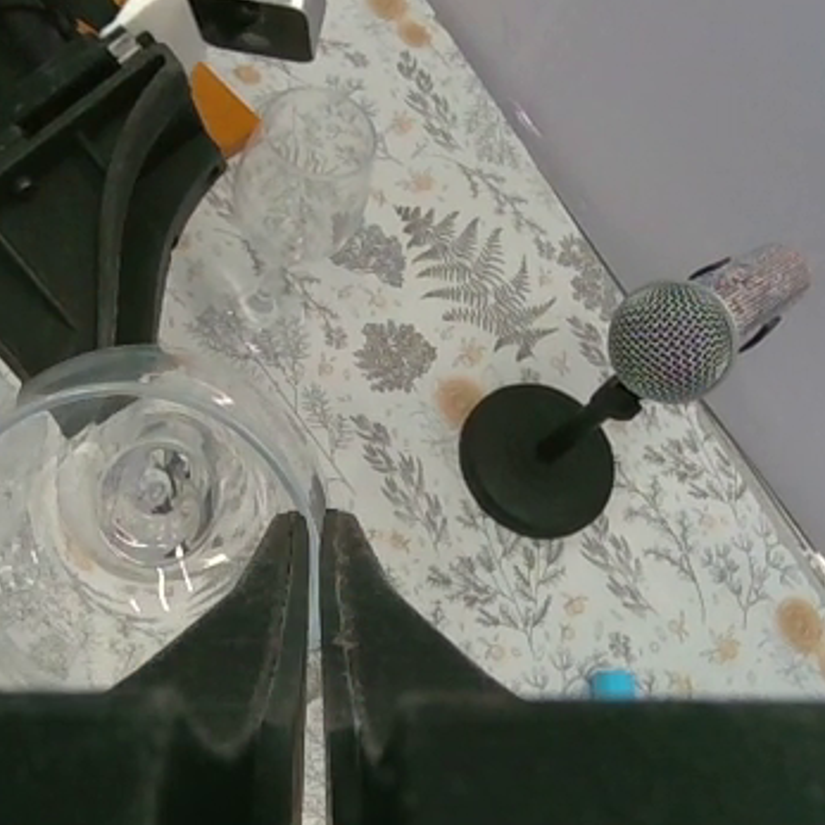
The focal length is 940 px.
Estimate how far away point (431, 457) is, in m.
0.654
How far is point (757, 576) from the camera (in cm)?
67.7
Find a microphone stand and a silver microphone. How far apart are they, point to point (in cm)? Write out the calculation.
Microphone stand: pixel (533, 450), depth ≈ 65.5 cm
Silver microphone: pixel (676, 334), depth ≈ 37.1 cm
Gap across the image ≈ 5.7 cm
Depth gap = 65.5 − 37.1 = 28.4 cm
Distance = √(gap across the image² + depth gap²) = √(5.7² + 28.4²) = 29.0 cm
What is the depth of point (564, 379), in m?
0.707
